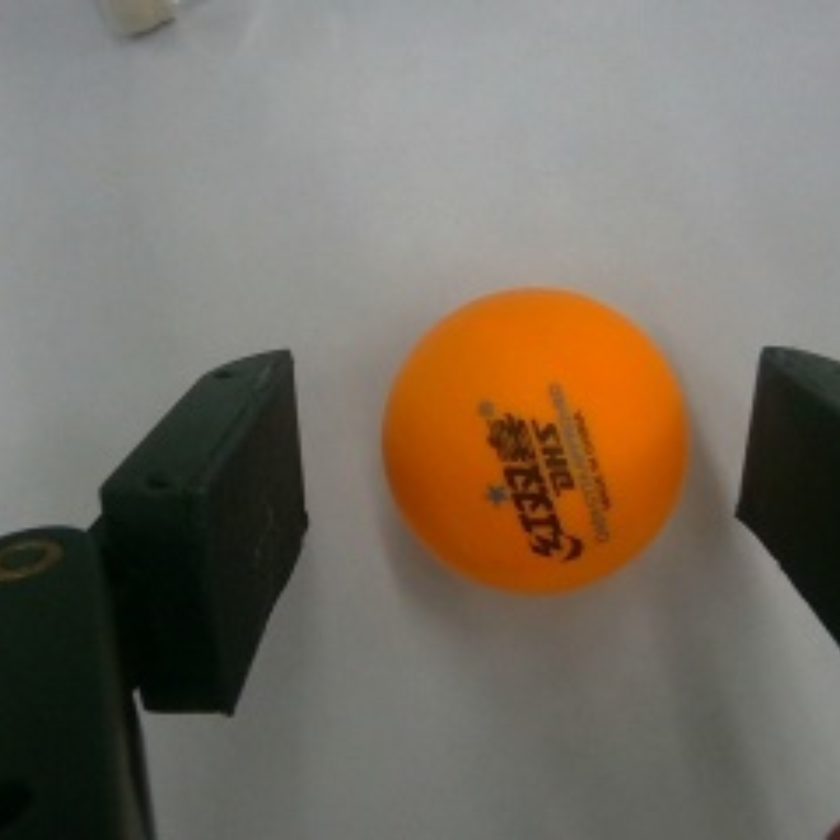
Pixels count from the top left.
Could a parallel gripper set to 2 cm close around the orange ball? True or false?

False.

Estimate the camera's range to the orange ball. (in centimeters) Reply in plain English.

It's roughly 8 cm from the lens.

